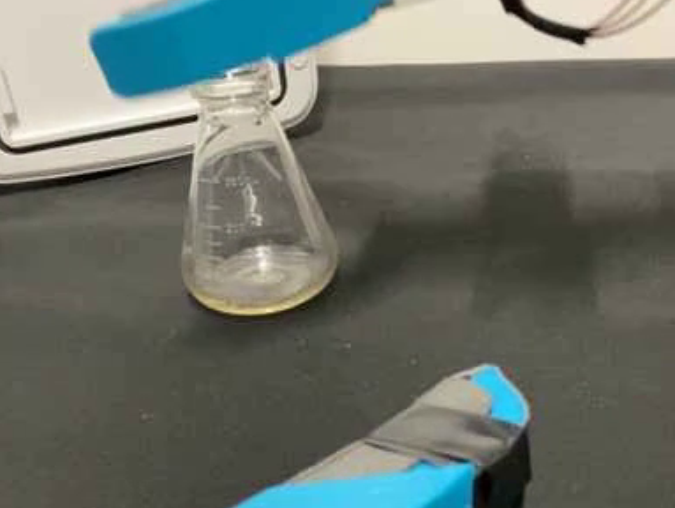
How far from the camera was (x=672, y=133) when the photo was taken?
0.554 m

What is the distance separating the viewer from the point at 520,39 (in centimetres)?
73.9

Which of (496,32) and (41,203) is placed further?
(496,32)

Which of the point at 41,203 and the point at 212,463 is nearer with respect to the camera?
the point at 212,463

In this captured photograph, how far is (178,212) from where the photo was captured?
501mm

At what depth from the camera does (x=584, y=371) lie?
1.030ft

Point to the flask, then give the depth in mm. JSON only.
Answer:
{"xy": [258, 205], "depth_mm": 370}

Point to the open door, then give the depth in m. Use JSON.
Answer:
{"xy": [81, 11], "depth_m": 0.535}

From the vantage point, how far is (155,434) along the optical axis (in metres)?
0.302

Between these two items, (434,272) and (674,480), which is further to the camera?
(434,272)

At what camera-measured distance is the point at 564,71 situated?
714 mm

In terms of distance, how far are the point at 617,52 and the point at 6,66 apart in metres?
0.508

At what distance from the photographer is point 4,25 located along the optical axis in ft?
1.704

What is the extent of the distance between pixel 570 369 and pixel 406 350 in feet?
0.228

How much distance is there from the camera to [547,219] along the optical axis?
0.446 m

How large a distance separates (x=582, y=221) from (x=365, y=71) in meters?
0.380

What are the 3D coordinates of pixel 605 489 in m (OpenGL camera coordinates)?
(0.089, -0.078, -0.254)

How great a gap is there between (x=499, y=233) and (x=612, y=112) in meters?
0.233

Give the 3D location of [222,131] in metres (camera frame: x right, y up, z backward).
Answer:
(-0.050, 0.054, -0.358)
